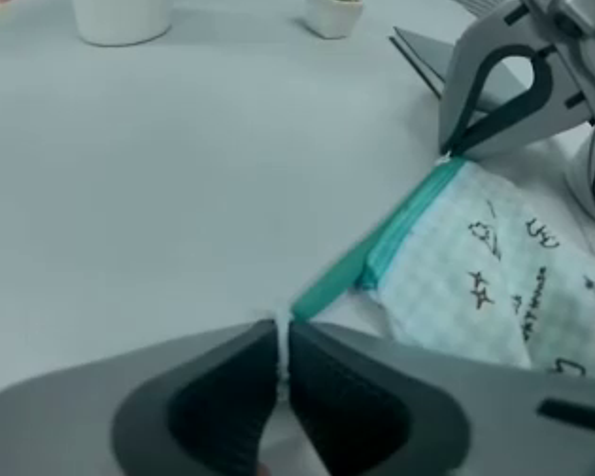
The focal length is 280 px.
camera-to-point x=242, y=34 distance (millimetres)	227
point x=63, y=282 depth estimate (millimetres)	103
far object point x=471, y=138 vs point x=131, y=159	point x=471, y=138
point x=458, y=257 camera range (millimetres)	135
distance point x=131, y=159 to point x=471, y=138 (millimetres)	218
